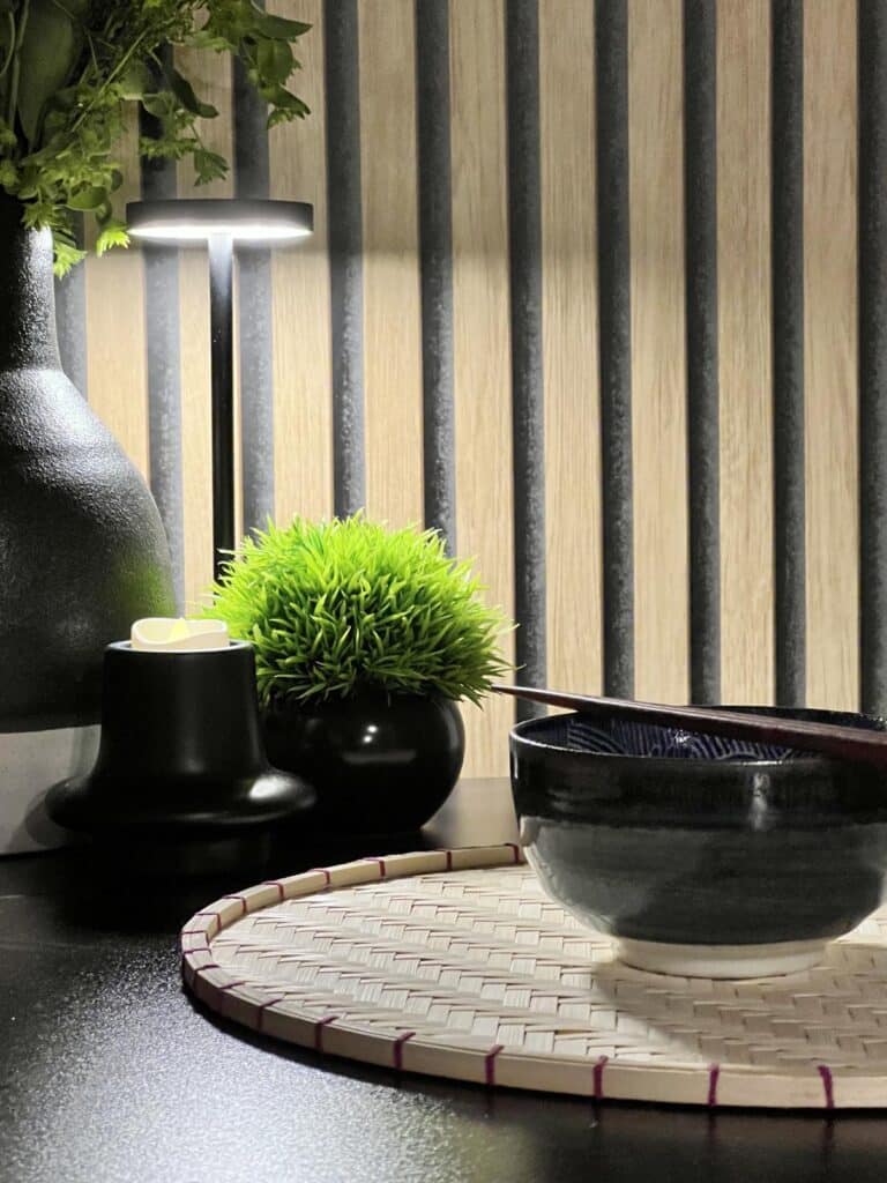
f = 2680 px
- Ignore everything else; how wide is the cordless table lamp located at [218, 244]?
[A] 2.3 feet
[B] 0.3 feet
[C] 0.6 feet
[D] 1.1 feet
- [B] 0.3 feet
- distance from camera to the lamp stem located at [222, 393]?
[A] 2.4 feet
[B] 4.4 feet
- [B] 4.4 feet
